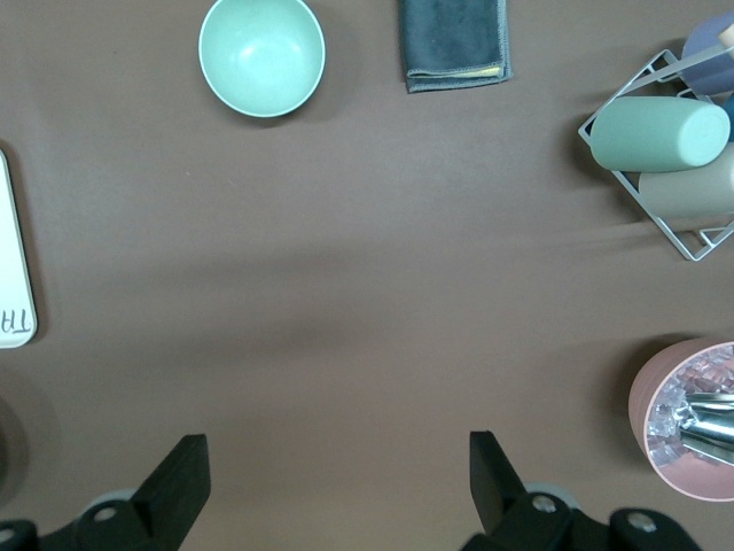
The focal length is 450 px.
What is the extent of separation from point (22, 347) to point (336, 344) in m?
0.416

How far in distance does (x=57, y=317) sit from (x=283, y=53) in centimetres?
44.3

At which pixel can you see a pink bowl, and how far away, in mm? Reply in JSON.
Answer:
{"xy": [690, 473], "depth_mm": 547}

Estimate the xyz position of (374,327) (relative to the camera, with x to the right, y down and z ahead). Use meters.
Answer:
(0.006, 0.065, 0.577)

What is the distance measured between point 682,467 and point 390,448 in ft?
1.209

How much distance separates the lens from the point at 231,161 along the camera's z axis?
542mm

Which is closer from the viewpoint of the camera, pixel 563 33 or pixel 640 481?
pixel 563 33

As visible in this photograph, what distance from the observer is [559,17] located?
515 millimetres

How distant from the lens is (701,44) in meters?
0.452

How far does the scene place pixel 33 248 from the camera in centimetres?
55.9

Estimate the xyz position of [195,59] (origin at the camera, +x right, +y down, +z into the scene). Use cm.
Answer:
(-20.7, -25.9, 52.3)

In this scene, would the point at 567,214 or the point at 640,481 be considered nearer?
the point at 567,214

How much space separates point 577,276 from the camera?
1.854 ft

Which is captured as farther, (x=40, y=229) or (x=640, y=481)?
(x=640, y=481)

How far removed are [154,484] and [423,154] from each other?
487 millimetres

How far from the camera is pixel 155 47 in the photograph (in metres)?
0.520

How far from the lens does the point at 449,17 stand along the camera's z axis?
0.509 m

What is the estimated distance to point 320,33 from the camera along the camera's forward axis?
49.0cm
